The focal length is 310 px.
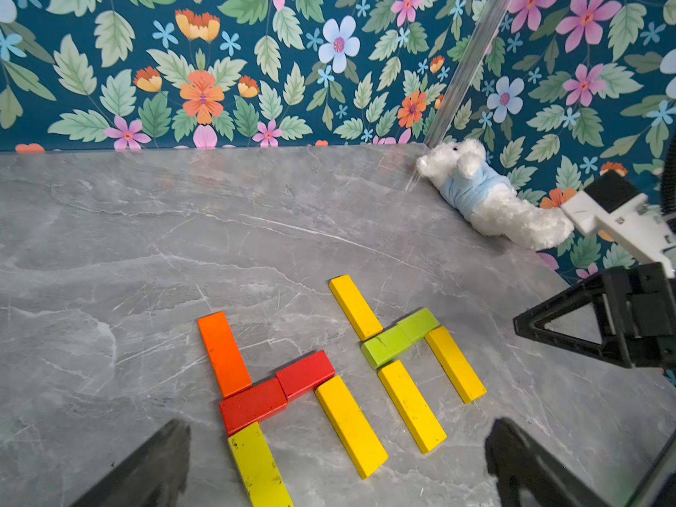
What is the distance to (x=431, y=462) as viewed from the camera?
321 millimetres

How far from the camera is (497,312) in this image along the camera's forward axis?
19.39 inches

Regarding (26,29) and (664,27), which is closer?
(26,29)

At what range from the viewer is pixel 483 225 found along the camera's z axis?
0.588 m

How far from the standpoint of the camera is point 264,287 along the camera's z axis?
1.336ft

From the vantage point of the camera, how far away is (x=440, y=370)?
396mm

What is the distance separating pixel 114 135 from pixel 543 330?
64.6 centimetres

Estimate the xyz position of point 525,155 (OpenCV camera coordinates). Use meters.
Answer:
(0.418, -0.204, 0.678)

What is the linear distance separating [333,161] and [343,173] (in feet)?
0.140

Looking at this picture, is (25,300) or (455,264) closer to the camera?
(25,300)

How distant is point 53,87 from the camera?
1.467 feet

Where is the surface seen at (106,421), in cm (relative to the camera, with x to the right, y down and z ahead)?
(-20.5, 13.9, 27.6)

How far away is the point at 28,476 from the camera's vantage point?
242mm

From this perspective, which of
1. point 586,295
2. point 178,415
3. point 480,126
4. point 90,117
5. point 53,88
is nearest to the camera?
point 586,295

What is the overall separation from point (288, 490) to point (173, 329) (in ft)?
0.639

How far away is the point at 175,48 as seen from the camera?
19.04 inches

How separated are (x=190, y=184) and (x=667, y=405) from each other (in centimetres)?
80.7

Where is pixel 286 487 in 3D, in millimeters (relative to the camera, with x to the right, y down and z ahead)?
(-46, 199, 278)

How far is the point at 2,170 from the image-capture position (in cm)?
42.7

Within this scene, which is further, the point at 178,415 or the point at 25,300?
the point at 25,300

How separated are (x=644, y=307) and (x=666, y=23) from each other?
0.537m

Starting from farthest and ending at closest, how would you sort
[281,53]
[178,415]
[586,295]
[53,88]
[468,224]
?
[468,224]
[281,53]
[53,88]
[178,415]
[586,295]

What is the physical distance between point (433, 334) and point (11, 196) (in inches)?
22.47
